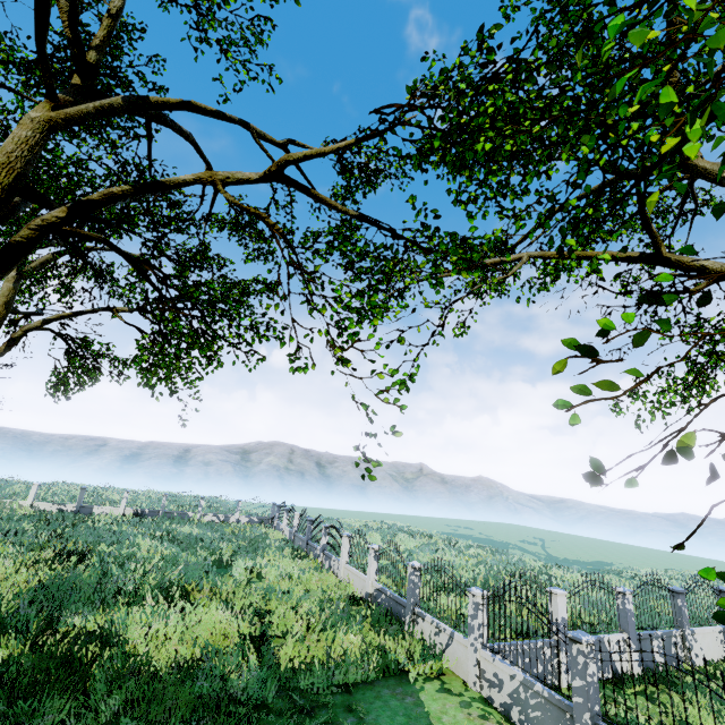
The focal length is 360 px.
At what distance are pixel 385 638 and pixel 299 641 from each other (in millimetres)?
2663

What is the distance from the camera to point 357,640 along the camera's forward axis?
35.5ft

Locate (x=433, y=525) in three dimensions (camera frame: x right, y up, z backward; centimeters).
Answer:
(1177, -2702, -6025)

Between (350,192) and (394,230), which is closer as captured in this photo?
(394,230)

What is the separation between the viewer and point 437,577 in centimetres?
2073

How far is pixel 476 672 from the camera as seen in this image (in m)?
9.48

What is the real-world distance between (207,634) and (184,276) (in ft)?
35.9

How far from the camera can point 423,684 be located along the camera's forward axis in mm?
9414

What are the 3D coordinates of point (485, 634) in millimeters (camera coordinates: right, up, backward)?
(3335, -7392, -9836)

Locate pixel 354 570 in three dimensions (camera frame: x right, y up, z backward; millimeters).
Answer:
(-399, -9766, -17031)

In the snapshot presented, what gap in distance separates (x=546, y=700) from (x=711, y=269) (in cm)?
1452

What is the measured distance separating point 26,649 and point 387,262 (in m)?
12.9

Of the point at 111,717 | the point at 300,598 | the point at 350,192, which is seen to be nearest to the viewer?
the point at 111,717

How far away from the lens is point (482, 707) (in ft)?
28.2

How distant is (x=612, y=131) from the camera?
4371 mm

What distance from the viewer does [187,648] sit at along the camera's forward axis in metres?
9.46

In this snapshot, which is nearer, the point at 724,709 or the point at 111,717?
the point at 111,717

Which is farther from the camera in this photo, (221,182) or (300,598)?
(300,598)

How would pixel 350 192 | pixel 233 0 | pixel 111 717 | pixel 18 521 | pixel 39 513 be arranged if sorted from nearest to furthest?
pixel 111 717, pixel 233 0, pixel 350 192, pixel 18 521, pixel 39 513

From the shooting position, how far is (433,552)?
1141 inches

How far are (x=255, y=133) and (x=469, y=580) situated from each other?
24.7 m

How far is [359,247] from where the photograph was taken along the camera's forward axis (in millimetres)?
10414

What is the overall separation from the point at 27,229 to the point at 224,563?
685 inches
